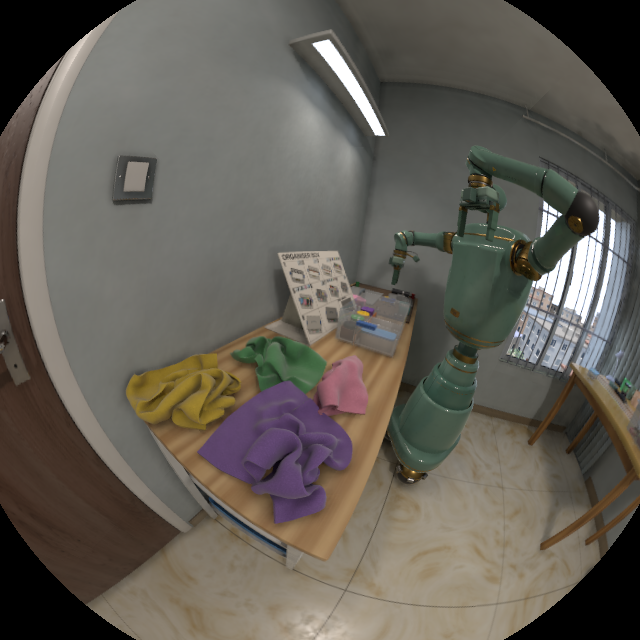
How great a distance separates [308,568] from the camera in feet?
1.642

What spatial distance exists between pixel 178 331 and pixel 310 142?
0.802m

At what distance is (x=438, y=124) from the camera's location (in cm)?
100.1

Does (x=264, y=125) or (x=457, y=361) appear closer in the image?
(x=264, y=125)

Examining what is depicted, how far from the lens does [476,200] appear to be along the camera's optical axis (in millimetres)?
390

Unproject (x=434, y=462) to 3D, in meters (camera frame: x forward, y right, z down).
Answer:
(0.834, 0.562, 0.699)

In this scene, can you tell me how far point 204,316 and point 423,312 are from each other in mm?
1455

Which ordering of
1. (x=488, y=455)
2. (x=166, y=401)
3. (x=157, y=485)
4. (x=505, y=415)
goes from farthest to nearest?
(x=505, y=415), (x=488, y=455), (x=157, y=485), (x=166, y=401)

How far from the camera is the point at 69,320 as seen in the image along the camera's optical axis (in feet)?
0.686

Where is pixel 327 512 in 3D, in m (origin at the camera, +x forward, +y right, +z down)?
(0.233, 0.011, 0.274)

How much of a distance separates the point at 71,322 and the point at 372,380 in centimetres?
68.6

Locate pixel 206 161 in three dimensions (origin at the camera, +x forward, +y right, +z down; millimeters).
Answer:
(371, -259, -362)

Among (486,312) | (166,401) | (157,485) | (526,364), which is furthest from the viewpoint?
(526,364)

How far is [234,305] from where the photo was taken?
2.041 feet

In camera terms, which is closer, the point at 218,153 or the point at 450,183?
the point at 218,153

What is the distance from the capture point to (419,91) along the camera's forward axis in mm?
931

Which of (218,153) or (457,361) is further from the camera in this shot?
(457,361)

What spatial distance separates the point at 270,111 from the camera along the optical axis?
17.55 inches

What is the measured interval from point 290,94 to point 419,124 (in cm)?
122.5

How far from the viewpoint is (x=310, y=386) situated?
0.497 meters

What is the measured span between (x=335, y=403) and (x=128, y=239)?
509 mm

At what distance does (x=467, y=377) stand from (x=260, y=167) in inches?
43.47

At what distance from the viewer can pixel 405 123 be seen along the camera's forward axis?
3.627 ft
